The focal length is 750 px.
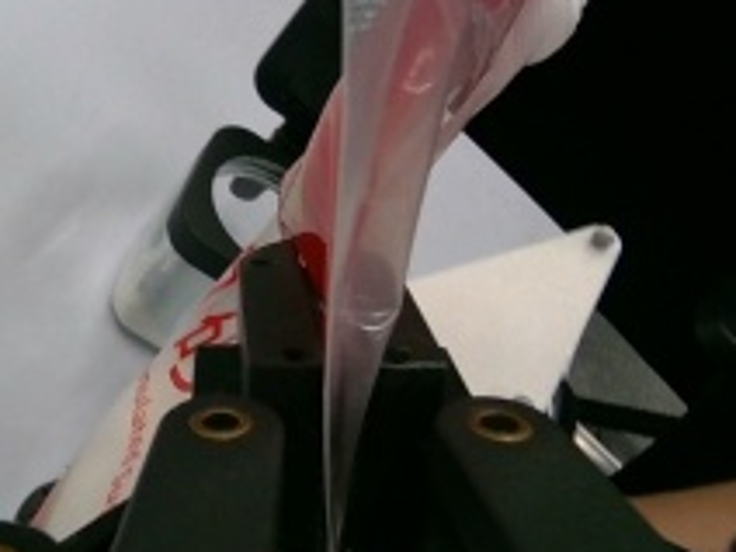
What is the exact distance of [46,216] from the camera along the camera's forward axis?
33.4cm

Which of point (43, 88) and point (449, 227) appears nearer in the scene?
point (43, 88)

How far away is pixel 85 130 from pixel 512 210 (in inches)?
13.01

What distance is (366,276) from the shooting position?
0.086m

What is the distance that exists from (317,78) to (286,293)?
0.748 feet

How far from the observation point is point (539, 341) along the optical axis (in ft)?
0.629

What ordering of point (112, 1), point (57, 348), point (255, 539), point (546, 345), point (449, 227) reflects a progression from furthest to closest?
1. point (449, 227)
2. point (112, 1)
3. point (57, 348)
4. point (546, 345)
5. point (255, 539)

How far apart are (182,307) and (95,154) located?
112 millimetres

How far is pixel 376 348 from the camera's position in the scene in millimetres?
85

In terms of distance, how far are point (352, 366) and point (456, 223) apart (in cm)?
45.7

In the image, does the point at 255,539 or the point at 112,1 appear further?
the point at 112,1

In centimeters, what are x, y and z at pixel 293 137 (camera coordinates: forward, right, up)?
(34.0, -3.4, 6.3)

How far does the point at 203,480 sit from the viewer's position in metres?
0.065

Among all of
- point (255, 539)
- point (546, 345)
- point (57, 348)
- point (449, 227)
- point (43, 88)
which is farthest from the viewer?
point (449, 227)

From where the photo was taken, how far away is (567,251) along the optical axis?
0.205 m

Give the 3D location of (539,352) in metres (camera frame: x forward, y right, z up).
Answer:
(0.190, 0.040, -0.019)

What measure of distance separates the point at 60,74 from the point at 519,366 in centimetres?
30.6

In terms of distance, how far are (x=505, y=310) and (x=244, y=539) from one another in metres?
0.143

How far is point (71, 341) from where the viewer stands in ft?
1.020

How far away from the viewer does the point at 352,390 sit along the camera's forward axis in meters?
0.085

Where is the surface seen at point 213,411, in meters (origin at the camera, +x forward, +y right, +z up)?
(0.075, -0.016, -0.014)

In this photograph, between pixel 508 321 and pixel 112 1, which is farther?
pixel 112 1

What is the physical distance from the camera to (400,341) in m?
0.089
